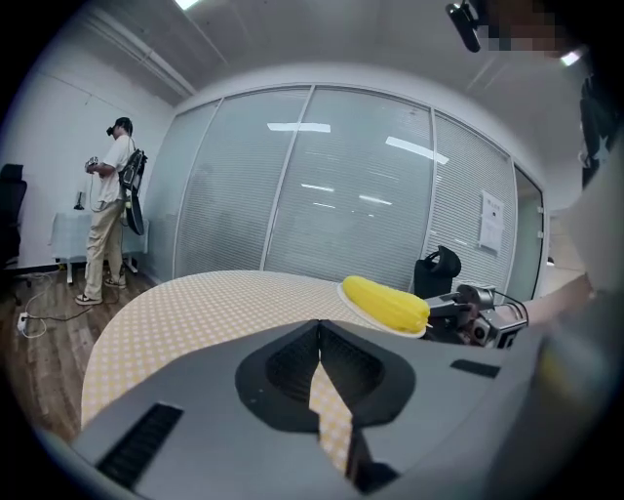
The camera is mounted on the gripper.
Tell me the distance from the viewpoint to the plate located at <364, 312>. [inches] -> 8.0 inches
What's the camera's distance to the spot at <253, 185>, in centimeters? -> 103.4 centimeters
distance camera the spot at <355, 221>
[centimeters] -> 93.5 centimeters
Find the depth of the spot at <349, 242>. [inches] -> 37.2 inches
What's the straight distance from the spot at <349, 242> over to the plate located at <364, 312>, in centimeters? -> 77.2 centimeters
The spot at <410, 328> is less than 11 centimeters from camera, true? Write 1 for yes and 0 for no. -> 0
